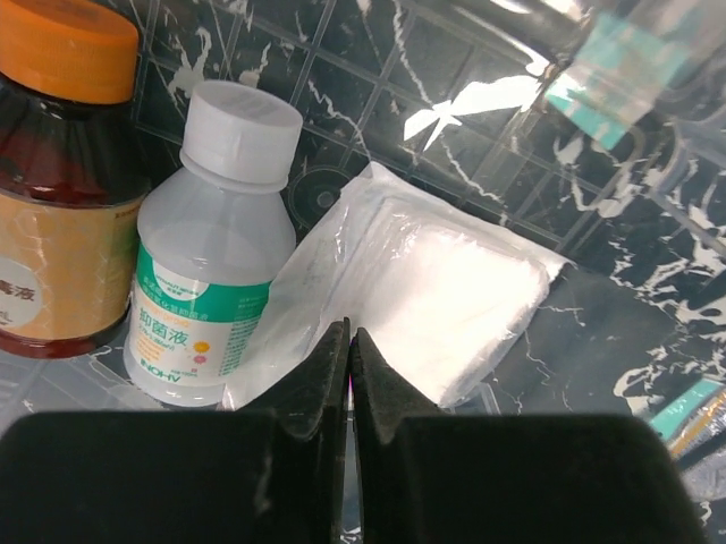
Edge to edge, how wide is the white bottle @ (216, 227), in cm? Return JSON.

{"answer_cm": 4.1}

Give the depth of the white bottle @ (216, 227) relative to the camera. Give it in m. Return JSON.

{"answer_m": 0.118}

